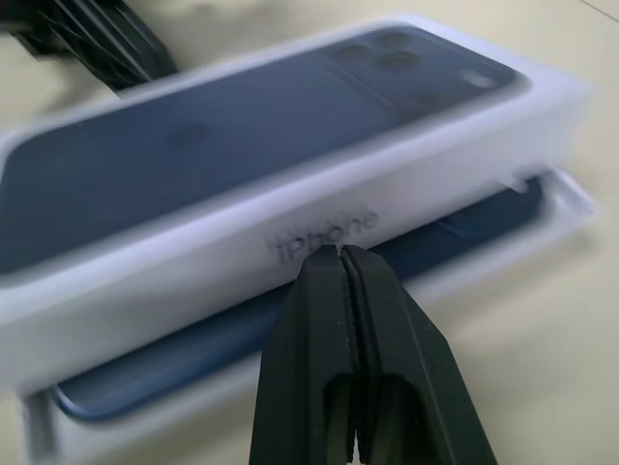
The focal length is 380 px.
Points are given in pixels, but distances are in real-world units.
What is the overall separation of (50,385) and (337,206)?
7.9 centimetres

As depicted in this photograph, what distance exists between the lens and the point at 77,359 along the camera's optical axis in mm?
86

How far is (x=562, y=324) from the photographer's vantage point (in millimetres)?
112

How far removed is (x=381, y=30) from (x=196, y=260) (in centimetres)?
11.4

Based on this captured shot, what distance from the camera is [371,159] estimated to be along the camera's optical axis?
92 millimetres

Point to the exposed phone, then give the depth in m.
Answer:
[484, 218], 0.114 m

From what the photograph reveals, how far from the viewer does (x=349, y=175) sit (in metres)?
0.090

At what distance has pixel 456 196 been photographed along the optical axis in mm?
108

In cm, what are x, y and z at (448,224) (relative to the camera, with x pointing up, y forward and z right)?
(0.2, 11.3, 4.3)

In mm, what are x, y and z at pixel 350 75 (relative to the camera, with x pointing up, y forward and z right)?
(51, 123, 15)

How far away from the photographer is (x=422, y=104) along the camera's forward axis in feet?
0.344

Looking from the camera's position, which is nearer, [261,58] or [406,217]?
[406,217]

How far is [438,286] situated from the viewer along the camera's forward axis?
0.109m

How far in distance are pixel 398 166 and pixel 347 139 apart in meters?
0.015

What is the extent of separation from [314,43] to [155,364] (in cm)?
12.3

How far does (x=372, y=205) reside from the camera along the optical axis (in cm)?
9.5

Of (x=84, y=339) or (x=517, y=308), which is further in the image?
(x=517, y=308)

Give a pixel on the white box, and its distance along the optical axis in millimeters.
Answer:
(573, 206), 124 millimeters

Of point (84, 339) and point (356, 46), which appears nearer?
point (84, 339)
